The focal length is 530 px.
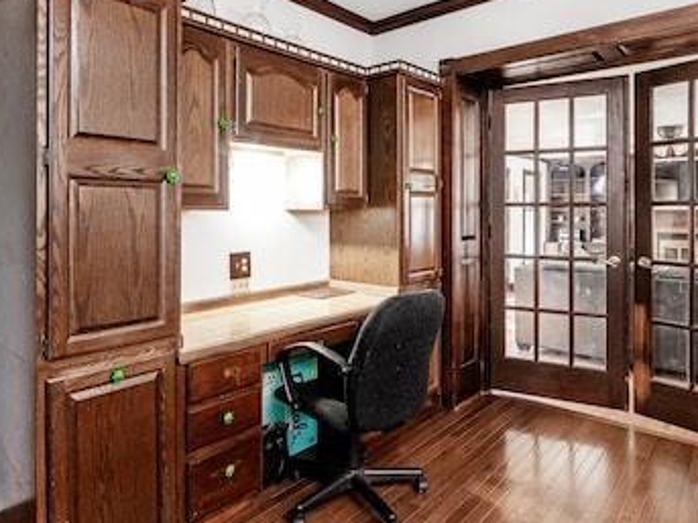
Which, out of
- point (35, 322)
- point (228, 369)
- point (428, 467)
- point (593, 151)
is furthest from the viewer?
point (593, 151)

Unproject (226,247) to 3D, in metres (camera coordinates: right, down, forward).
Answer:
(-0.67, -0.09, 2.85)

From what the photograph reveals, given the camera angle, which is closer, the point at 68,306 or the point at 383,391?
the point at 68,306

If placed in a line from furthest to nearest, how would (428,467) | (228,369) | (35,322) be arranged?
(428,467), (228,369), (35,322)

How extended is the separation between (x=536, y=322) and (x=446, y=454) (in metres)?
1.18

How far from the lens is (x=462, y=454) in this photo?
290 cm

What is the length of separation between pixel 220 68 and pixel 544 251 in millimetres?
2361

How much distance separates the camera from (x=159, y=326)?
1.92 metres

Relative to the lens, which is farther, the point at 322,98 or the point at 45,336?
the point at 322,98

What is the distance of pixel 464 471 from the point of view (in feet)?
8.95

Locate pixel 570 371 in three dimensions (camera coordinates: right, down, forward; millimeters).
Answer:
(1405, 678, 3496)

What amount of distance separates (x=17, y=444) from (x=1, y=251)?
2.18 feet

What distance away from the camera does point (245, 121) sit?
95.9 inches

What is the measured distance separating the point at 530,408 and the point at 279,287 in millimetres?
1793

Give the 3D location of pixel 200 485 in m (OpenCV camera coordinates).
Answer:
(-0.59, 0.86, 2.14)

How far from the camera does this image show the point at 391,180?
3.08m

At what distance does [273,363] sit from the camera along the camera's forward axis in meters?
2.42

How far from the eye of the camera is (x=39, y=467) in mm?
1672

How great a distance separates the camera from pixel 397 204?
3.07 meters

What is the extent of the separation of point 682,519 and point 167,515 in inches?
81.8

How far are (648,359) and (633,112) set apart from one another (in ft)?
4.85

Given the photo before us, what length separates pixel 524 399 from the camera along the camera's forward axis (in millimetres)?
3658

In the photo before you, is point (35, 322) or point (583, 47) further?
point (583, 47)
